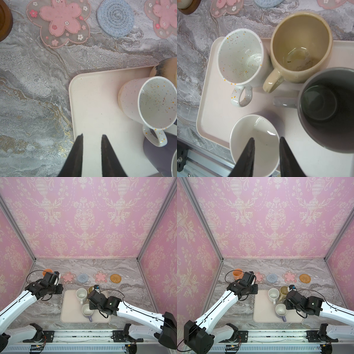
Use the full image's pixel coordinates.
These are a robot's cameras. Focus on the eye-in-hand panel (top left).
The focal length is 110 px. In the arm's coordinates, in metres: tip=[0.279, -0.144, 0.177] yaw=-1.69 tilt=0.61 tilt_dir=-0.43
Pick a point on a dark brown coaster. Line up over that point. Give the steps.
Dark brown coaster: at (4, 22)
Where the gripper would land: (76, 109)
Offset right in the image ~ -0.156 m
Offset up in the image ~ 0.179 m
Image right, in the arm's axes = (cos(yaw), sin(yaw)) = (cos(-1.69), sin(-1.69)) = (-0.119, -0.993)
Image up, in the arm's axes = (-sin(yaw), cos(yaw)) = (0.993, -0.119)
Move = offset right * image right + offset up * image up = -0.156 * (-0.119, -0.993) + 0.179 * (0.993, -0.119) = (0.196, 0.134) m
New position = tip + move = (0.279, -0.144) + (0.196, 0.134) = (0.475, -0.010) m
Distance to move = sqrt(0.196**2 + 0.134**2) = 0.237 m
Lined up before the move (within 0.02 m)? 0.237 >= 0.02, so no
